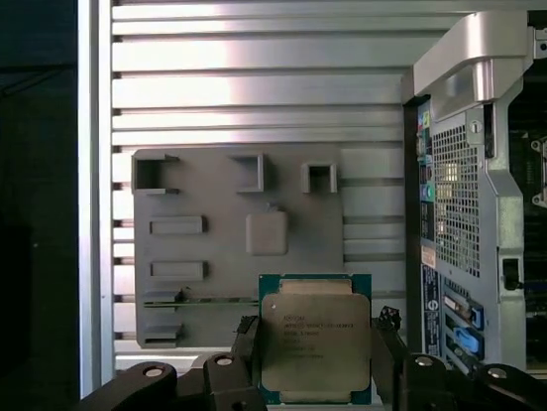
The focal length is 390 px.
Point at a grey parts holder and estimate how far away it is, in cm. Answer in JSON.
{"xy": [226, 216], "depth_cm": 40.9}
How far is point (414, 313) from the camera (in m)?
0.399
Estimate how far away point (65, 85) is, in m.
1.264
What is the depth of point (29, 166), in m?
1.257
